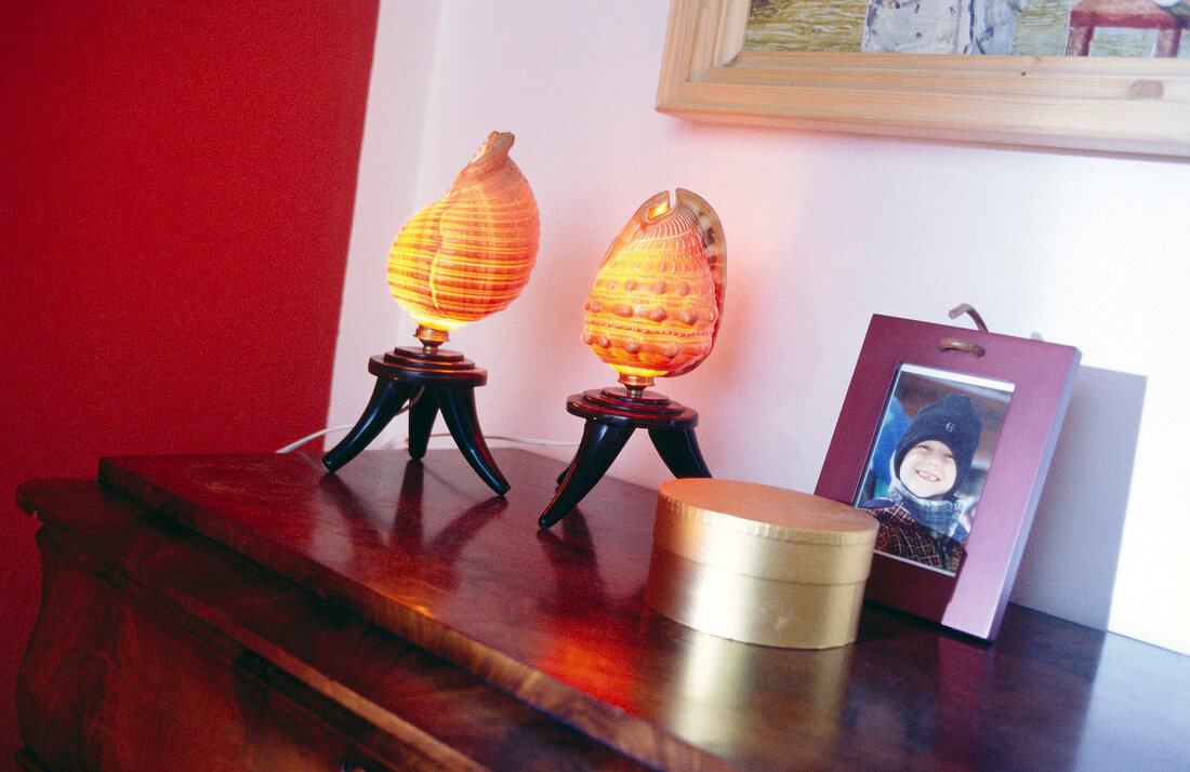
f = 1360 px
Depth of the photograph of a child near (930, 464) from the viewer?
1038 millimeters
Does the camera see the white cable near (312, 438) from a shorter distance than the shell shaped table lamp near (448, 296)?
No
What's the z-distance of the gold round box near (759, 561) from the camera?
903 millimeters
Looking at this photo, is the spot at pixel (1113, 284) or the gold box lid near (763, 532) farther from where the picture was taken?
The spot at pixel (1113, 284)
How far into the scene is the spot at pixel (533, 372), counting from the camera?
1504 millimeters
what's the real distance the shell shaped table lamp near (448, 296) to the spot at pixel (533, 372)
349 millimeters
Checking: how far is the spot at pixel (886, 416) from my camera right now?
1071 millimeters
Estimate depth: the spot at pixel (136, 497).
1078 millimeters
